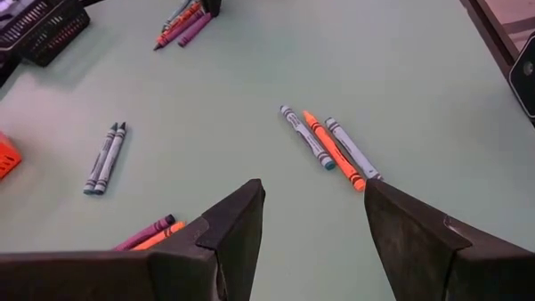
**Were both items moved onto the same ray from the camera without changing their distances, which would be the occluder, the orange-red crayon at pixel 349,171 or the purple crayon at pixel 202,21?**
the orange-red crayon

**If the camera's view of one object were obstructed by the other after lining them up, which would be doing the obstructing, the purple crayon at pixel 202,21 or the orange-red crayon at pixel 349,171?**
the orange-red crayon

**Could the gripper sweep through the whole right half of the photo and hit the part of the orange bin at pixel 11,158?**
no

